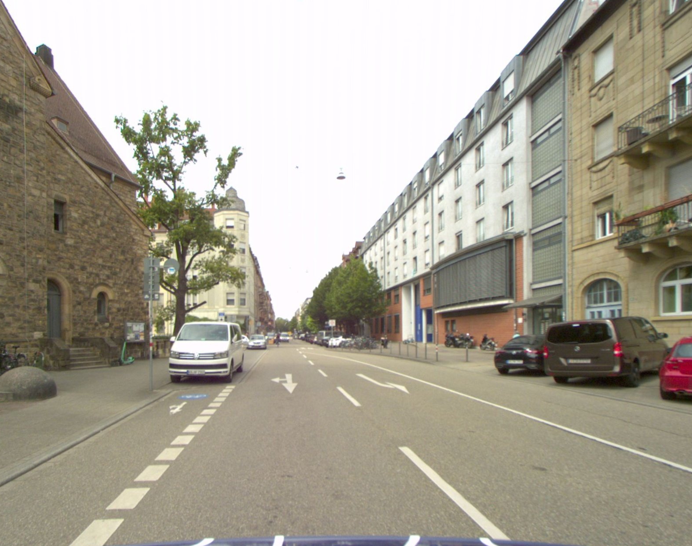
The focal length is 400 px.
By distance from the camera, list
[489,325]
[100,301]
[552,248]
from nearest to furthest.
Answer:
1. [100,301]
2. [552,248]
3. [489,325]

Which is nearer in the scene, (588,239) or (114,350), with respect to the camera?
(114,350)

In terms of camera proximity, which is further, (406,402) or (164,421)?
(406,402)

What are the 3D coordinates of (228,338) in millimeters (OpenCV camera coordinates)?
(-3754, 2074, 12066)

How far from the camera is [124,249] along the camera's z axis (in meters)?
18.8

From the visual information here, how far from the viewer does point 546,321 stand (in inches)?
963

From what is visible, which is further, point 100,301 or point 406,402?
point 100,301

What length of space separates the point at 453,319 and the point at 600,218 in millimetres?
16050

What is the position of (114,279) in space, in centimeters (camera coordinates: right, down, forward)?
(-1121, 23, 1789)

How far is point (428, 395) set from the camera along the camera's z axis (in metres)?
10.9

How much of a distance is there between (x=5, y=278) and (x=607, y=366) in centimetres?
1842

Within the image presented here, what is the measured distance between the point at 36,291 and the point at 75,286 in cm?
268

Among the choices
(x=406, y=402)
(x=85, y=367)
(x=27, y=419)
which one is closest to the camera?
(x=27, y=419)

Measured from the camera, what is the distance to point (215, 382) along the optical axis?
40.5 ft

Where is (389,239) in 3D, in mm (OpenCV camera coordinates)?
(5319, -4261, 58104)

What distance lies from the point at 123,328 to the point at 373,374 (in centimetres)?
1227

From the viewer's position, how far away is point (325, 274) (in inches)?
3059

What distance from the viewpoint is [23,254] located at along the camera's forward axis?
505 inches

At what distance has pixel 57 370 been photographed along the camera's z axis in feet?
40.8

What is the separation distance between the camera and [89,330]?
16046 mm

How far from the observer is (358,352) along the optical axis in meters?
33.3

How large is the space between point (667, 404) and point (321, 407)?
7594 mm

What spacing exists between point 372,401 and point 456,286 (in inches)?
982
